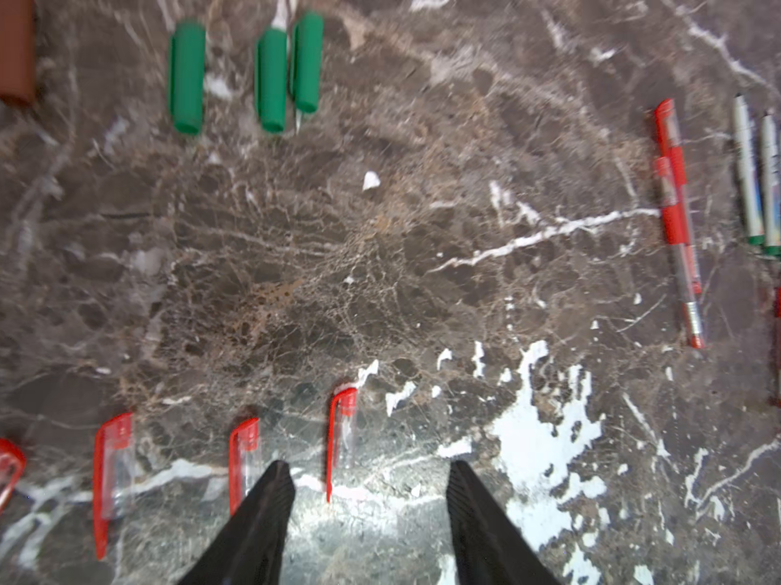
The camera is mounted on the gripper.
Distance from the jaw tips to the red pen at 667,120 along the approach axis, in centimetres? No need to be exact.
~23 centimetres.
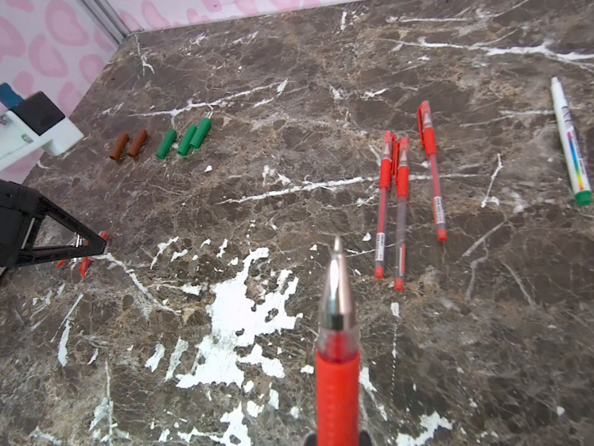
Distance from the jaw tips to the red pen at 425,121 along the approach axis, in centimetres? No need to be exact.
~27 centimetres.
